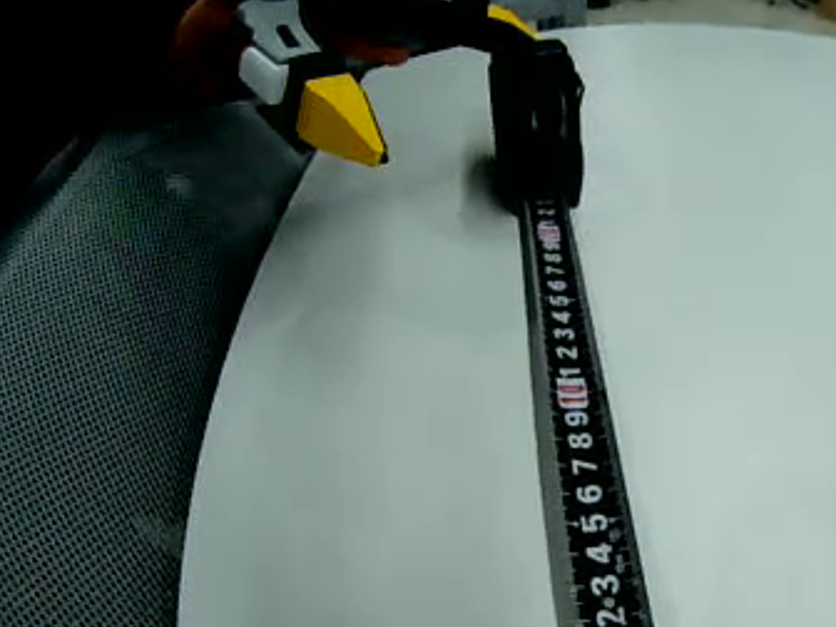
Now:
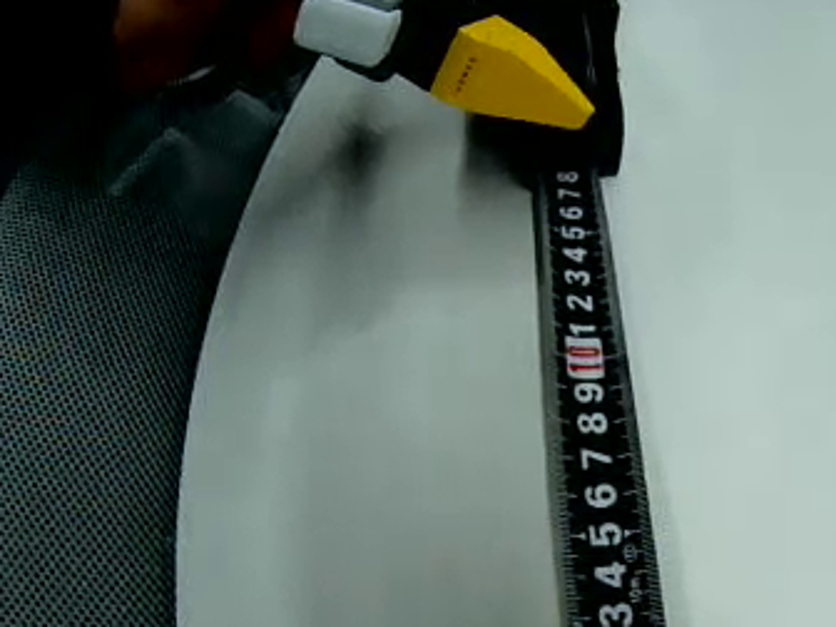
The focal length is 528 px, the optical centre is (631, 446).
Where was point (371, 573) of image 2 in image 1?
[382, 441]
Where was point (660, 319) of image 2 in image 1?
[609, 278]
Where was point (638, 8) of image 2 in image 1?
[599, 90]
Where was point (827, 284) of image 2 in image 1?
[729, 259]
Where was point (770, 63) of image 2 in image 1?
[695, 127]
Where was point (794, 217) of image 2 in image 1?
[706, 221]
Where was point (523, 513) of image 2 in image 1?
[508, 392]
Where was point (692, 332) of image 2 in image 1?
[632, 285]
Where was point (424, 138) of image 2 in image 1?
[433, 172]
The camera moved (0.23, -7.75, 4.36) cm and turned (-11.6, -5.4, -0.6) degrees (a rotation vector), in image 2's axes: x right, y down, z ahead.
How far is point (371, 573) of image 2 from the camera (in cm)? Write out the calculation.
Same point in image 1: (382, 441)
Lens distortion: too large to triangulate
Depth by eye ≈ 14.0 cm
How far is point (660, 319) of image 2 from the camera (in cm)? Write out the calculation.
Same point in image 1: (609, 278)
Lens distortion: small
With the camera's turn undone = (609, 278) rotated by (11.6, 5.4, 0.6) degrees = (662, 150)
Disparity in y = 150 - 319 = -169 px
Pixels from centre = 150 - 446 = -296 px
Depth = (focal length * move down - pixels from centre * move ahead) / disparity = (528 * (-7.75) - (-296) * 4.36) / (-169) = (-4092 - (-1290.56)) / (-169) = -2801.44 / (-169) = 16.6 cm
